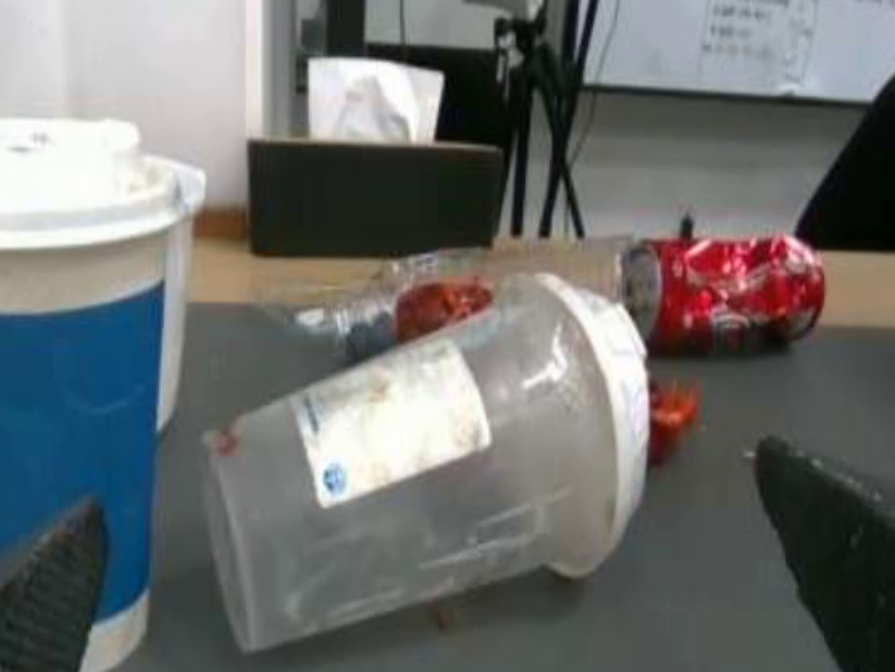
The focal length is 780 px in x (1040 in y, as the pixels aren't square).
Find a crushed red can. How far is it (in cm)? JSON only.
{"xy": [707, 295], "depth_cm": 51.0}
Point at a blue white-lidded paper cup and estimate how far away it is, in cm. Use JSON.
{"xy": [26, 230], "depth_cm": 19.3}
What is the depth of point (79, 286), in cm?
20.5
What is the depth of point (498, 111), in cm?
239.0
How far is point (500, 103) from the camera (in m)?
2.38
